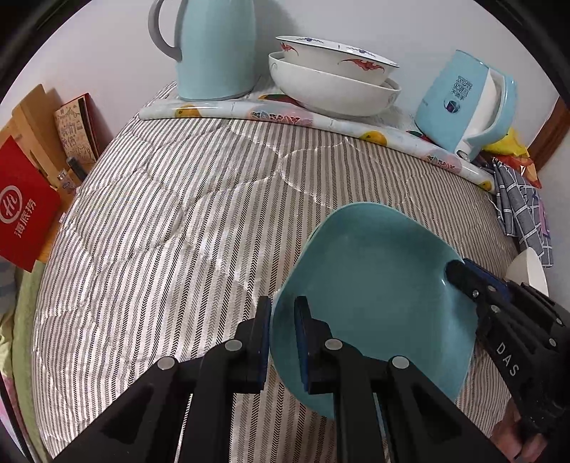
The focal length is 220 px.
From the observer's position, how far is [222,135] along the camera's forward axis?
0.749ft

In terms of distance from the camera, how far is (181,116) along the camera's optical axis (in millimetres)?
233

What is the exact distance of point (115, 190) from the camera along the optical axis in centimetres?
18.4

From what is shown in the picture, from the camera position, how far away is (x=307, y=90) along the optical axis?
0.208 m

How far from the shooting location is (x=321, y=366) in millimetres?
71

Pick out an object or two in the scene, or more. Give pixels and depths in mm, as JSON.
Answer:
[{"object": "teal plate", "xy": [374, 285], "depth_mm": 148}]

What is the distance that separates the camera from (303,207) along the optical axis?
193 millimetres

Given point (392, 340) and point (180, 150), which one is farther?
point (180, 150)

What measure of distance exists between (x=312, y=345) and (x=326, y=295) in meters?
0.065

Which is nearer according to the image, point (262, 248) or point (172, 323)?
point (172, 323)

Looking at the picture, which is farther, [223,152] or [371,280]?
[223,152]

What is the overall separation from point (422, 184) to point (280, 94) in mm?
248

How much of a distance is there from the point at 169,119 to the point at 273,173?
0.187 m

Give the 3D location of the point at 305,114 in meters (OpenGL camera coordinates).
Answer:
(0.030, 0.163, -0.232)

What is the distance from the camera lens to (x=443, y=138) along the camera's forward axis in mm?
260

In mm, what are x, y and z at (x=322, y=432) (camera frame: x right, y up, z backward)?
(29, -131, -112)

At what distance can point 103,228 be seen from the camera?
16.4cm

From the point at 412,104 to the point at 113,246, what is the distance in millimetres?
555
